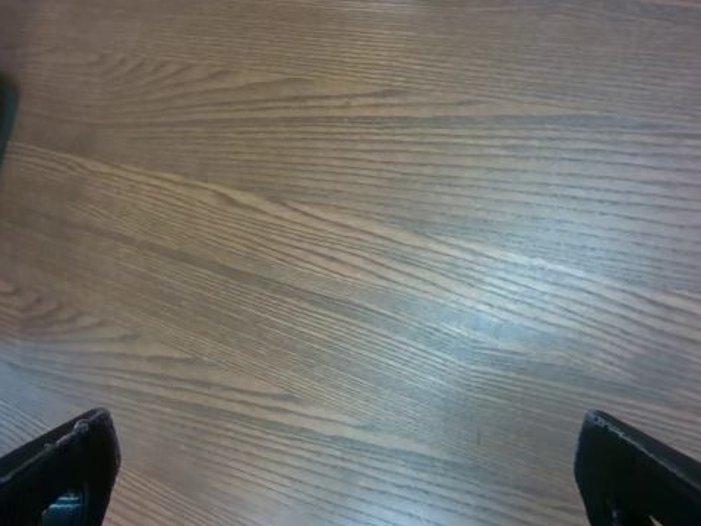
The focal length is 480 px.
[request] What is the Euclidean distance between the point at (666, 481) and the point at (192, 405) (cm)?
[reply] about 43.3 cm
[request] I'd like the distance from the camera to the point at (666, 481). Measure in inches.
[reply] about 2.7 in
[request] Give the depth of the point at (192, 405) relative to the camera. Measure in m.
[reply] about 0.442 m
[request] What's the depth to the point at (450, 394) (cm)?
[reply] about 37.2 cm
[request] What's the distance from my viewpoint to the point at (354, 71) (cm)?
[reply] about 44.0 cm
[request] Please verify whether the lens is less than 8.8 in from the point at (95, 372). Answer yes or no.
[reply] no
